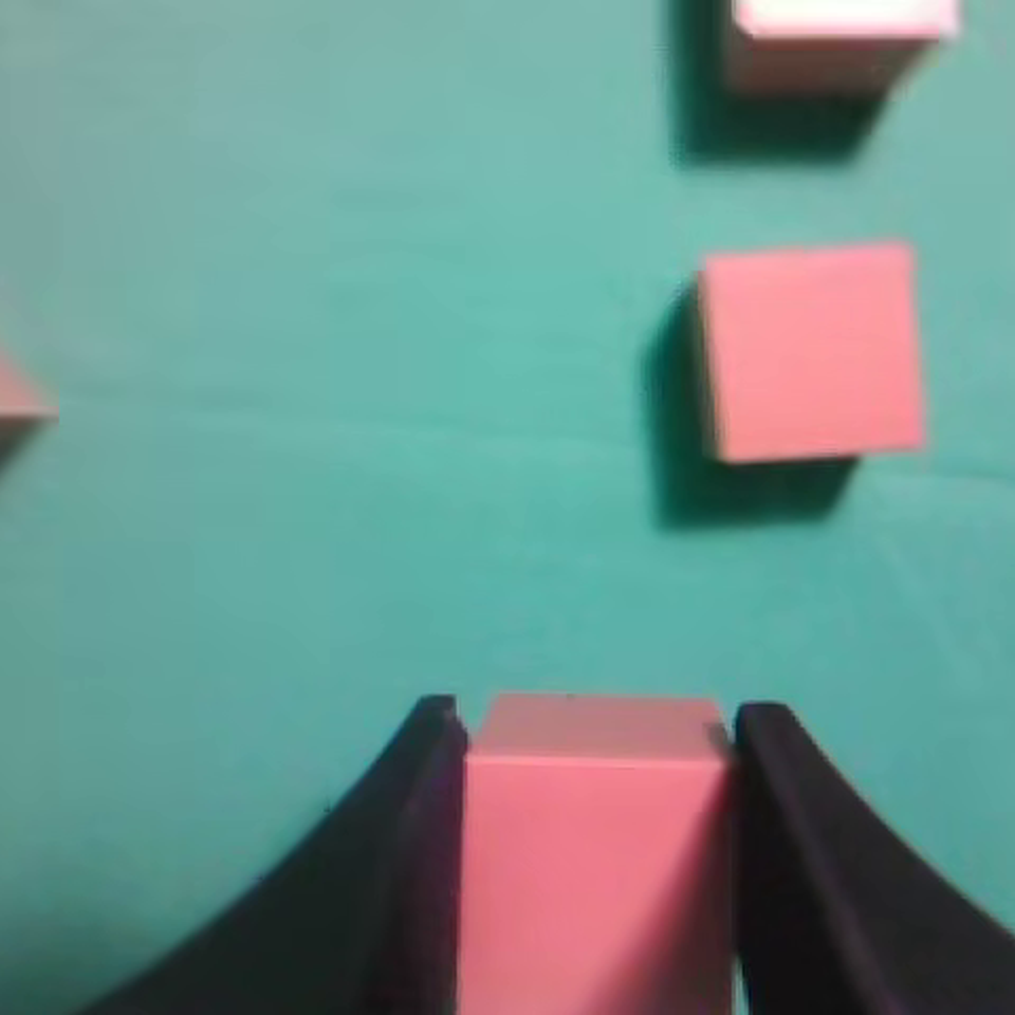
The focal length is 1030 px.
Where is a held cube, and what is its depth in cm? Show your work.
Position in the image: (597, 846)
Edges: (462, 854), (732, 854)
Size in pixels = 732 − 462 = 270 px
Real size ≈ 2.8 cm
Depth = focal length × real size ÷ size in pixels = 1030 × 2.8 ÷ 270 = 10.7 cm
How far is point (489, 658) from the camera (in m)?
0.18
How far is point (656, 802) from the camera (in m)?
0.11
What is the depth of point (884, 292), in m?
0.15
